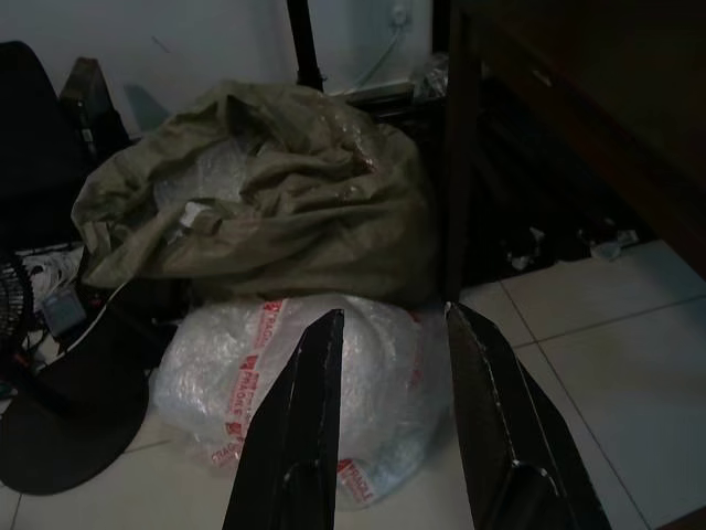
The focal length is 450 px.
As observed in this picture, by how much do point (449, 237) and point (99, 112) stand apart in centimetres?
96.2

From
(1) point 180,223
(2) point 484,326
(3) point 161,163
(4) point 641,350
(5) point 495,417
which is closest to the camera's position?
(5) point 495,417

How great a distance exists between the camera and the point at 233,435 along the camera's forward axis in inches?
26.44

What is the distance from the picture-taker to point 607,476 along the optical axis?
0.787 m

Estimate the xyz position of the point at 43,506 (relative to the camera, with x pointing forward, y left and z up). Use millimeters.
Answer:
(822, 575, -438)

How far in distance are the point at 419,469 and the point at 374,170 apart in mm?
533

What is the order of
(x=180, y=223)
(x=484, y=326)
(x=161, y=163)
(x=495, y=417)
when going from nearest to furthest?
1. (x=495, y=417)
2. (x=484, y=326)
3. (x=180, y=223)
4. (x=161, y=163)

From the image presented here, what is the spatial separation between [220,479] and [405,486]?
335 mm

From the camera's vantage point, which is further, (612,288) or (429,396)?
(612,288)

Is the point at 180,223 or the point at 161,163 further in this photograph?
the point at 161,163

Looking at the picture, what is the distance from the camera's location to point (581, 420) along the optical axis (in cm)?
84.8

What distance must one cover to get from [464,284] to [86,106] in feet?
3.242

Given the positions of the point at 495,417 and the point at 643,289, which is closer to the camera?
the point at 495,417

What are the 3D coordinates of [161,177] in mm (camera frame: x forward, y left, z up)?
(793, 350, 152)

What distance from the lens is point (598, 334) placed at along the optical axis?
0.953 meters

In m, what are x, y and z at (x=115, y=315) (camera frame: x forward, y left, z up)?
(1.066, 0.581, -0.121)

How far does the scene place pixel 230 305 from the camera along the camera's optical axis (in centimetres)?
78.1

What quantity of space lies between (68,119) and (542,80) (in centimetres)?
107.0

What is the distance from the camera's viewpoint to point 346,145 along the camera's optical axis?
828 millimetres

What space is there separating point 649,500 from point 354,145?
78.2 cm

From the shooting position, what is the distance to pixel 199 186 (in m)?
0.801

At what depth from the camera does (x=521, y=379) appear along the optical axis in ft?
0.271

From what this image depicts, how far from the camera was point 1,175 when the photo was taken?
3.601 feet
